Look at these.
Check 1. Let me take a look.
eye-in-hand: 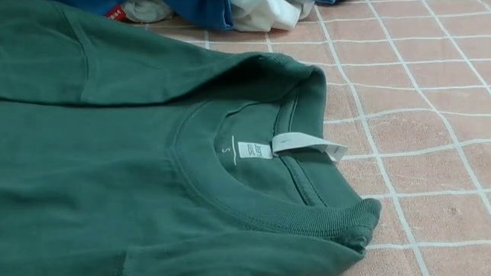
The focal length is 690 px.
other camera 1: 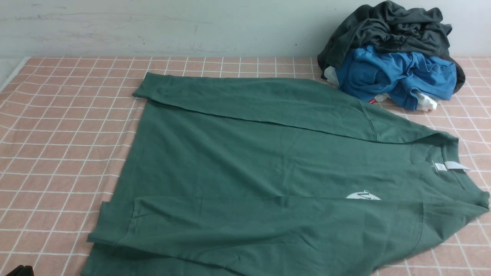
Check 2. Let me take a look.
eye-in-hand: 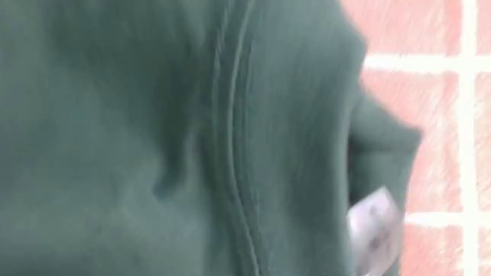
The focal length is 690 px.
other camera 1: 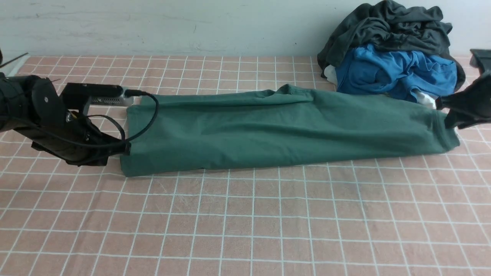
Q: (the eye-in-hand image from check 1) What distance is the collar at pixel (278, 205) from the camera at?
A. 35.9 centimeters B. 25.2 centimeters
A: A. 35.9 centimeters
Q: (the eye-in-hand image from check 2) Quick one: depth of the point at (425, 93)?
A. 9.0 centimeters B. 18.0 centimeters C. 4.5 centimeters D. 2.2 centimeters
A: B. 18.0 centimeters
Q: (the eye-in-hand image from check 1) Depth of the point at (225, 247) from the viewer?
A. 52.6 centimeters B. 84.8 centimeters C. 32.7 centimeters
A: C. 32.7 centimeters
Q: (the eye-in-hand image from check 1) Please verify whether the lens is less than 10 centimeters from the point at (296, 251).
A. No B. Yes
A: A. No
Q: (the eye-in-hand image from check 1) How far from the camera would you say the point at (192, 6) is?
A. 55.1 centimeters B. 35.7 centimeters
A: A. 55.1 centimeters
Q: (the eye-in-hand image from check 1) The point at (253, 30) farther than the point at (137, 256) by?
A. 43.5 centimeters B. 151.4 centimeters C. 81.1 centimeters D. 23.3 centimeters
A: D. 23.3 centimeters
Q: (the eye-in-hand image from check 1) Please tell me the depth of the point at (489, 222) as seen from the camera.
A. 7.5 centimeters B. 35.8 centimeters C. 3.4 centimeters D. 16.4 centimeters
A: B. 35.8 centimeters
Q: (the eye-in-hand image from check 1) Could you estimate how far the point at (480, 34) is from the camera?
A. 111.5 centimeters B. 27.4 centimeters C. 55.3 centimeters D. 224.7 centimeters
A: C. 55.3 centimeters
